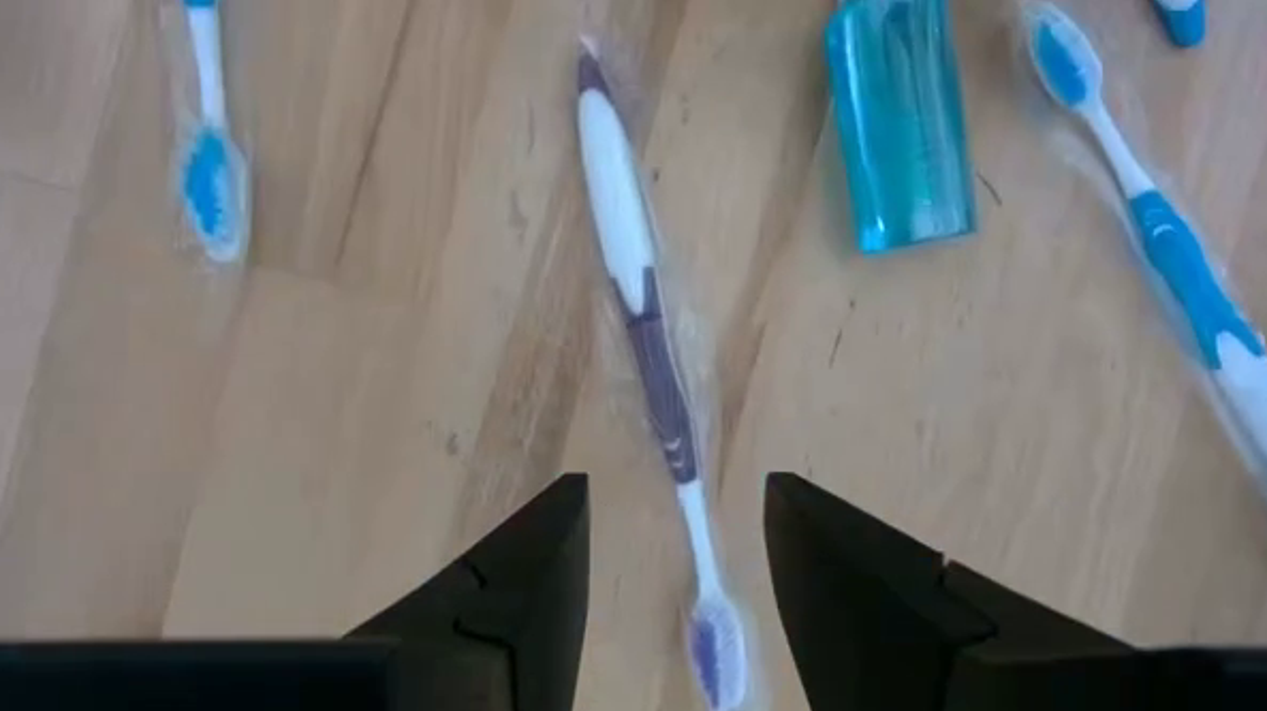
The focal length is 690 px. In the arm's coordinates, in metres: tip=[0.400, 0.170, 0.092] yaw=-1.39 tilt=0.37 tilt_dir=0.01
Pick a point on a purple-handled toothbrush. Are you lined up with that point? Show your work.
Purple-handled toothbrush: at (622, 220)
Spot straight below the gripper: (628, 448)
Gap right in the image ≈ -0.002 m
Gap up in the image ≈ 0.063 m
Image right, in the arm's axes = (cos(yaw), sin(yaw)) = (cos(-1.39), sin(-1.39)) = (0.180, -0.984)
Image up, in the arm's axes = (-sin(yaw), cos(yaw)) = (0.984, 0.180)
Move = gap right × image right + gap up × image up = -0.002 × (0.180, -0.984) + 0.063 × (0.984, 0.180) = (0.062, 0.013) m
New position = tip + move = (0.400, 0.170) + (0.062, 0.013) = (0.462, 0.183) m
Distance to move = √(0.062² + 0.013²) = 0.063 m
Lined up (within 0.02 m)? 0.063 ≥ 0.02, so no
